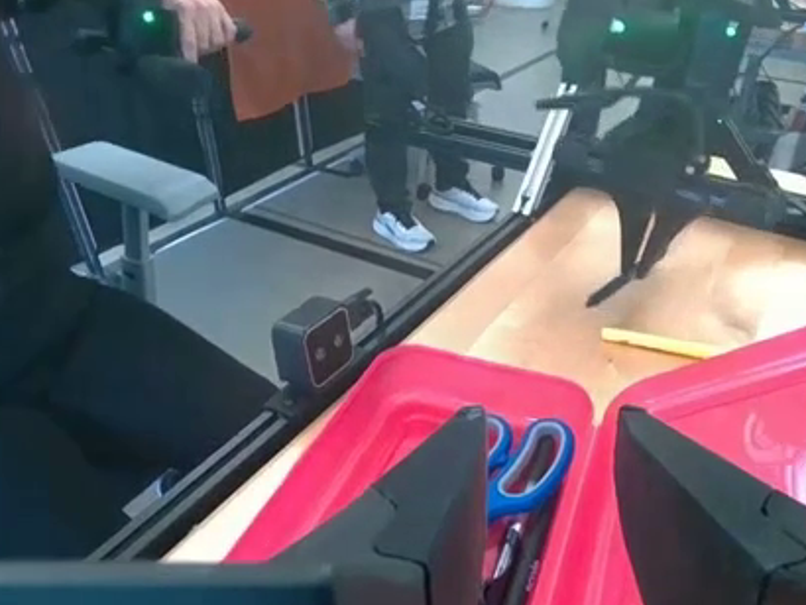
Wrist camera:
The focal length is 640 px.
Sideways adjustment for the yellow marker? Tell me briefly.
For the yellow marker: 13 centimetres right.
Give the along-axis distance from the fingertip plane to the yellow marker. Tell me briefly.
36 centimetres in the pointing direction.
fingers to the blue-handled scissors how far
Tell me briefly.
Estimated at 23 centimetres.
